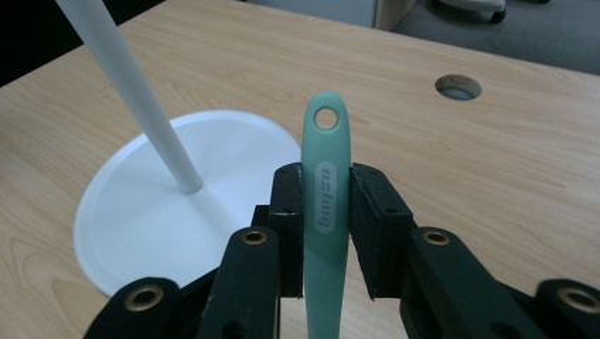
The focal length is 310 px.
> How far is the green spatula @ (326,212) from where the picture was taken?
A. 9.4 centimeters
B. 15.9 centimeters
A
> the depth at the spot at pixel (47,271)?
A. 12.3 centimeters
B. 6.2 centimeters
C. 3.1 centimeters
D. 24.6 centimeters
D
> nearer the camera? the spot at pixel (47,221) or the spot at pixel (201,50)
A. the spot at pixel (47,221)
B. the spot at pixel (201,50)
A
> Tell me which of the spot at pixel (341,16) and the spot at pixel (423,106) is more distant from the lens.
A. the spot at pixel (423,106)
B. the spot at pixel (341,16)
B
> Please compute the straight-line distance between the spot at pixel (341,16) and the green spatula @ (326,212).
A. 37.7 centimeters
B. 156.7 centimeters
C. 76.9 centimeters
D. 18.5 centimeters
B
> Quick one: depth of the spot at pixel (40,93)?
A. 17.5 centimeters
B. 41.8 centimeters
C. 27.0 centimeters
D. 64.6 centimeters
B
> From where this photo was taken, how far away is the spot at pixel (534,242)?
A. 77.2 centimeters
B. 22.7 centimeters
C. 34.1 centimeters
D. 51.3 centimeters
B
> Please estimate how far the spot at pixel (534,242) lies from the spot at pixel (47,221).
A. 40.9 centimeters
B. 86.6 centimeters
A
